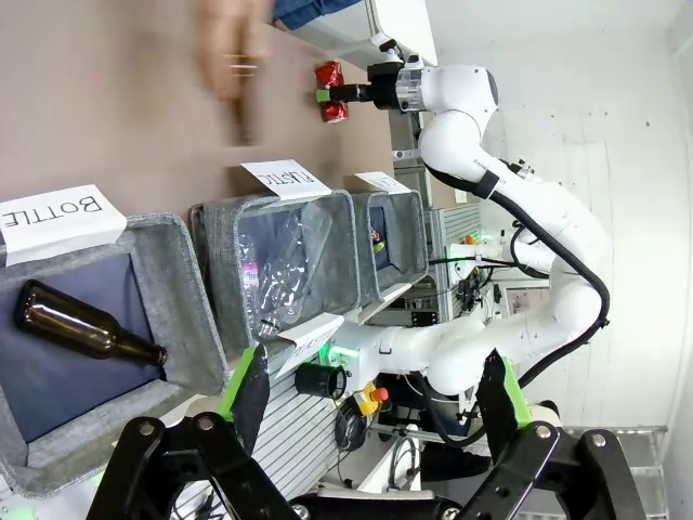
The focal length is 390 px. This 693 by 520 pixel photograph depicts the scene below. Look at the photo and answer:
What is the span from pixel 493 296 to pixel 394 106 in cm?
229.5

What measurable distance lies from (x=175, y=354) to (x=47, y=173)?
0.273 m

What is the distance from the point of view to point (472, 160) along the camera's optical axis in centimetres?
58.4

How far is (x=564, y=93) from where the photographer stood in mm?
2667

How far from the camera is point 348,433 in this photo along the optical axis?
1083 millimetres

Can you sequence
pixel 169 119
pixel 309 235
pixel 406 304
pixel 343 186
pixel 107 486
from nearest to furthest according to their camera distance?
pixel 107 486
pixel 169 119
pixel 309 235
pixel 343 186
pixel 406 304

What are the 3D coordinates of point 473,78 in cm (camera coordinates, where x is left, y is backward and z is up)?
(-22.2, -61.0, 32.7)

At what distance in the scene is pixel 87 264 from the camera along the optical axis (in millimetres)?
385

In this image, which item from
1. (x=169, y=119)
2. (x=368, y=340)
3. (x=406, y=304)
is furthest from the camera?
(x=406, y=304)

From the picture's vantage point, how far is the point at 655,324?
261.0 centimetres

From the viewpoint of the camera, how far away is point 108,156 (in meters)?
0.408

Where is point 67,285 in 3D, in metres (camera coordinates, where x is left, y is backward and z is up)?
(0.312, -0.362, -0.022)

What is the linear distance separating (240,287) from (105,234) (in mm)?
187

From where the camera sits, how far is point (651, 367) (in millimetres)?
2677

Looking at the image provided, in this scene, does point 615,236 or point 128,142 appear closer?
point 128,142

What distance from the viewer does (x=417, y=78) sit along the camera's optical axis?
65.8cm

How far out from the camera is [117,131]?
41.5cm

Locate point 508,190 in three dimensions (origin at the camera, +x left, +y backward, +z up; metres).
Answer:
(-0.253, -0.574, 0.118)

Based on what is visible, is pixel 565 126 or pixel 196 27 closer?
pixel 196 27

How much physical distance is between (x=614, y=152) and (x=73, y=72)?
11.189 ft

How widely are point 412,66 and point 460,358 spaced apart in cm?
63.3

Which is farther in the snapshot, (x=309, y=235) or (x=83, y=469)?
(x=309, y=235)

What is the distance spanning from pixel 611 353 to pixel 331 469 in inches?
118.57
